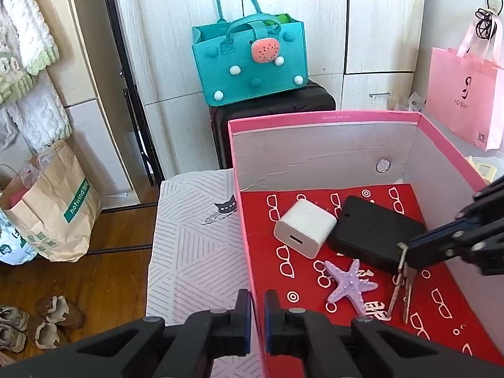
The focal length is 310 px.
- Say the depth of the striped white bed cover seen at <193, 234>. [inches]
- about 12.4 in
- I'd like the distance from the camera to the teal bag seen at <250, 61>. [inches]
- about 27.8 in
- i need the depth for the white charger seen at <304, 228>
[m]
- about 0.259 m
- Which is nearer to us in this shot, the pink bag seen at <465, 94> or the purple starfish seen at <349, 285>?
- the purple starfish
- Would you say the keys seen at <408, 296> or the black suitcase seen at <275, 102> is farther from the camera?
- the black suitcase
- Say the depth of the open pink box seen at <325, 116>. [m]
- about 0.279 m
